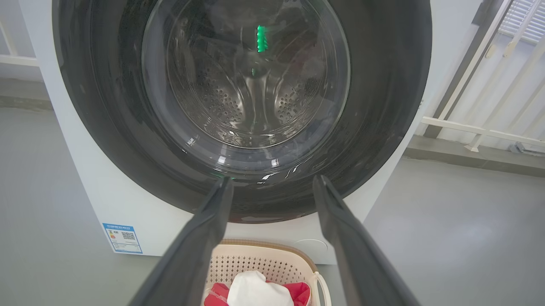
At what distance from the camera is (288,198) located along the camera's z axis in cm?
36.6

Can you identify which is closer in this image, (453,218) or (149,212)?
(149,212)

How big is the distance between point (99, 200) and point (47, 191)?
0.46m

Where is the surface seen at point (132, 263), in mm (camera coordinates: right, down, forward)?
(-347, 289, 498)

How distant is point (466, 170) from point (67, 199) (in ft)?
6.29

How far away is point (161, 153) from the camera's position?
0.33 m

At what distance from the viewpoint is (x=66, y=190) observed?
0.66 metres

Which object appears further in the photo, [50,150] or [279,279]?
[50,150]

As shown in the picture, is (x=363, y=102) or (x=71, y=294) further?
(x=71, y=294)

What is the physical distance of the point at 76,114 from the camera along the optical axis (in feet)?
1.01

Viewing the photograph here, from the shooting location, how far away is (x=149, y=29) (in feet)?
0.86

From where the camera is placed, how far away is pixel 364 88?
28.2cm

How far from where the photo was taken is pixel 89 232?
0.55 meters

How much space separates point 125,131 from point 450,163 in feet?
5.45

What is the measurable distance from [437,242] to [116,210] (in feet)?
3.17

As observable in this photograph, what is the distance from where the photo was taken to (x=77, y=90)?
10.30 inches

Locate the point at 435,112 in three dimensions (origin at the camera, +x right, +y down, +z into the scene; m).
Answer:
(1.066, -0.230, 1.321)
